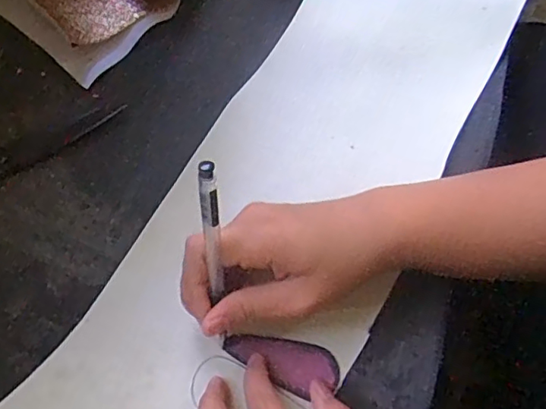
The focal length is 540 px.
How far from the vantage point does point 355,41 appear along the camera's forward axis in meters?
0.44

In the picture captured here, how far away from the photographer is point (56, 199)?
0.37m

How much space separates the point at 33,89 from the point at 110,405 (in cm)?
24.0

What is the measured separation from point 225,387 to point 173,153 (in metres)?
0.17

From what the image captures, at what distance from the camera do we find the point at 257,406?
0.30 metres

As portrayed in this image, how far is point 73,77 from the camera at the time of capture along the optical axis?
413mm

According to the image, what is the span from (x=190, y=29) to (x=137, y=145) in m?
0.11

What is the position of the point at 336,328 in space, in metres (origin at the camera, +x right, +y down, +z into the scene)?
(0.037, 0.075, 0.351)

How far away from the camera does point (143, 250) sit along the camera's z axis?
34.9cm

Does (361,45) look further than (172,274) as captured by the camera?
Yes

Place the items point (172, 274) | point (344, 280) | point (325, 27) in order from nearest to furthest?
point (344, 280) < point (172, 274) < point (325, 27)

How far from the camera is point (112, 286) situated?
0.34 metres

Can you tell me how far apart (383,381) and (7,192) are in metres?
0.27

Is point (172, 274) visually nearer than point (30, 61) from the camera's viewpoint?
Yes

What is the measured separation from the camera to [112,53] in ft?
1.36

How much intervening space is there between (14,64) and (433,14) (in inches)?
13.70

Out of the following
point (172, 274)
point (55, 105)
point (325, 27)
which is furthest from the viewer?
point (325, 27)

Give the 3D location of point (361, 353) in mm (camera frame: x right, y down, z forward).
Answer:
(52, 88, 347)

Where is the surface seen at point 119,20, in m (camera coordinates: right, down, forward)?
(-0.126, -0.151, 0.424)

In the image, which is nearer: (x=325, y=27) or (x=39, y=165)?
(x=39, y=165)

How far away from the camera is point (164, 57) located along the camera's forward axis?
0.42m

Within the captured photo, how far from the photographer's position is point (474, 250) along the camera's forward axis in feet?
1.11
